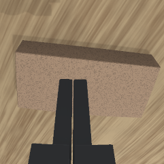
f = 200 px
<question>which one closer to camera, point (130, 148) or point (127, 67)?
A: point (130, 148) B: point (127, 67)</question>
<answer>B: point (127, 67)</answer>
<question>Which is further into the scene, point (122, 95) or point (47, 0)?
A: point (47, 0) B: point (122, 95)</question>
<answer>B: point (122, 95)</answer>
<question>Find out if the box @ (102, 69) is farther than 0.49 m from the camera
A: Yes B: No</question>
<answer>B: No</answer>
